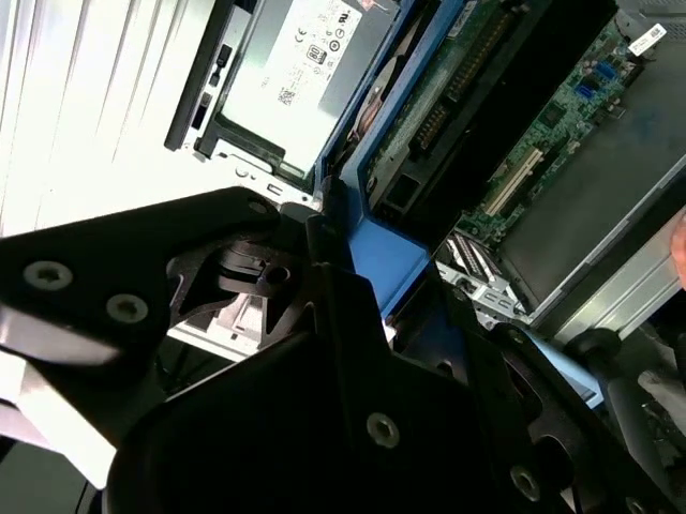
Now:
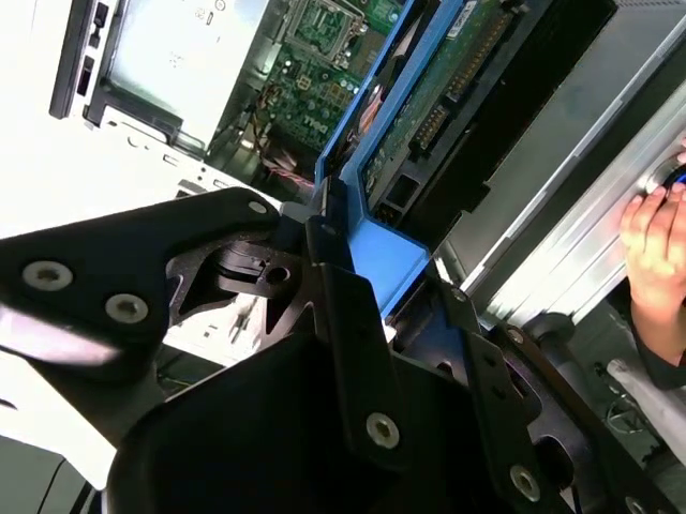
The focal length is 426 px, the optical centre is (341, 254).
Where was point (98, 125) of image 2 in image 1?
[208, 157]
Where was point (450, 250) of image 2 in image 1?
[512, 269]
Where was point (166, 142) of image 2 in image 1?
[271, 173]
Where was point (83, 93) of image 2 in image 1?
[197, 127]
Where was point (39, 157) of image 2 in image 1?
[145, 185]
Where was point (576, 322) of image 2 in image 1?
[623, 338]
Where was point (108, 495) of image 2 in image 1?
on the gripper
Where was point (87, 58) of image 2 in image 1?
[205, 95]
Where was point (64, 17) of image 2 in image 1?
[191, 59]
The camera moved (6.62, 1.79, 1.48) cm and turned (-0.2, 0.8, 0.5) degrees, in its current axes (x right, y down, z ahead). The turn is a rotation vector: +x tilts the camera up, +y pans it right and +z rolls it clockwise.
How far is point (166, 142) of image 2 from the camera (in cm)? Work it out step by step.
In image 1: (271, 173)
Lens distortion: small
Corrected for the turn = (271, 173) rotated by (0.2, -0.8, -0.5) degrees = (264, 172)
Parallax in x = 264 - 166 = 98 px
Pixels from centre = 264 - 341 = -77 px
Depth = (focal length * move right - pixels from centre * move ahead) / parallax = (426 * 6.62 - (-77) * 1.48) / 98 = (2820.12 - (-113.96)) / 98 = 2934.08 / 98 = 29.9 cm
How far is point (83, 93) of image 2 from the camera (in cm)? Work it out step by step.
In image 1: (197, 127)
Lens distortion: small
Corrected for the turn = (197, 127) rotated by (0.2, -0.8, -0.5) degrees = (189, 126)
Parallax in x = 189 - 83 = 106 px
Pixels from centre = 189 - 341 = -152 px
Depth = (focal length * move right - pixels from centre * move ahead) / parallax = (426 * 6.62 - (-152) * 1.48) / 106 = (2820.12 - (-224.96)) / 106 = 3045.08 / 106 = 28.7 cm
